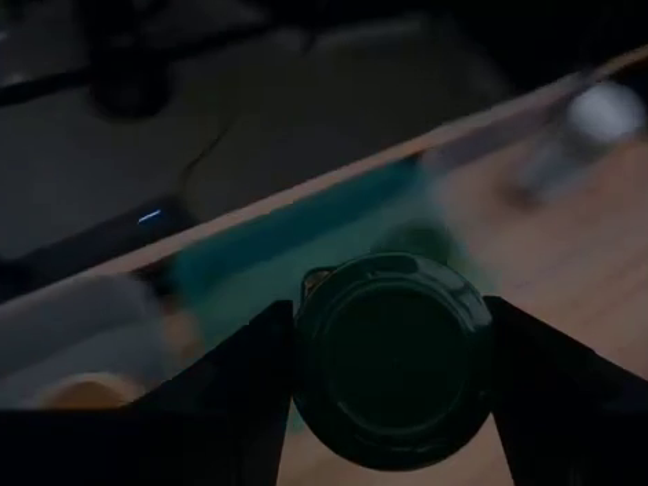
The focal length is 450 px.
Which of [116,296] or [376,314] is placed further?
[116,296]

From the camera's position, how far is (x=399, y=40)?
1.768 metres

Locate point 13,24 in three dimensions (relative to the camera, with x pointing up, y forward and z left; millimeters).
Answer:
(710, 1472, 1007)

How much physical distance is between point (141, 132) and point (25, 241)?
1.477 feet

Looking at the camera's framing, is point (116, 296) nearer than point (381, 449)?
No

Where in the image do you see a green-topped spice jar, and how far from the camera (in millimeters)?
(394, 355), 92 millimeters

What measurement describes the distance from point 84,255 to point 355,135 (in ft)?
3.322

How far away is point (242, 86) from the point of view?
153.9 centimetres

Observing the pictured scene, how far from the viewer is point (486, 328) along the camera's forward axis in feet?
0.292

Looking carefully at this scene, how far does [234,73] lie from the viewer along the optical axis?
1.557 m

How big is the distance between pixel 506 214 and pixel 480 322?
36.3 centimetres

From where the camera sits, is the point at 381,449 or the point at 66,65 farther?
the point at 66,65

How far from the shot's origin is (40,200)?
4.041 ft

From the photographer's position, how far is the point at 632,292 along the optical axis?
40.7cm

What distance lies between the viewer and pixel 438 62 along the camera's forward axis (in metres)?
1.755

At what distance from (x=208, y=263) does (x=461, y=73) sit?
1.722 m

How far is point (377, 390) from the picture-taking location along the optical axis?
0.091m

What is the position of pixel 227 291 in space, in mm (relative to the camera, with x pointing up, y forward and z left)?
(-37, 344, 73)
